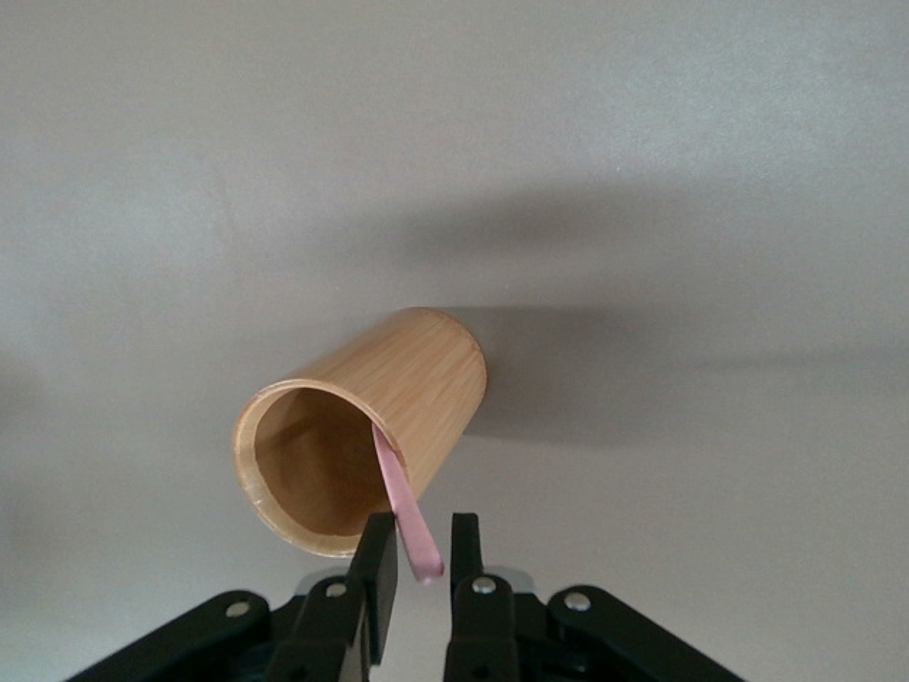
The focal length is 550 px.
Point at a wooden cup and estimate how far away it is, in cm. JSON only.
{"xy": [412, 375], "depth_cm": 24.7}
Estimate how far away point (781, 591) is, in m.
0.318
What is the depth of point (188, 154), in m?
0.346
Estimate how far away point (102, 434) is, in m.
0.445
